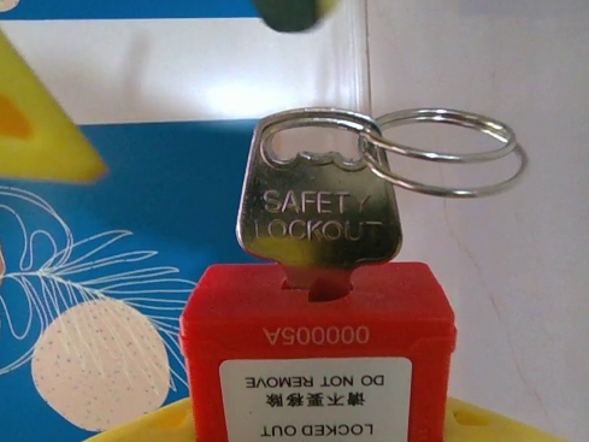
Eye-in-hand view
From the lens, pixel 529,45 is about 23.7 centimeters away.
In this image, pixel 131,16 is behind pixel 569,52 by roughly 39.3 centimeters.
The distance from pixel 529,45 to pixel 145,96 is 47.8 centimeters.
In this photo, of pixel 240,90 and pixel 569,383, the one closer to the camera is pixel 569,383.
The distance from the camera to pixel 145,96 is 60.1 centimeters.
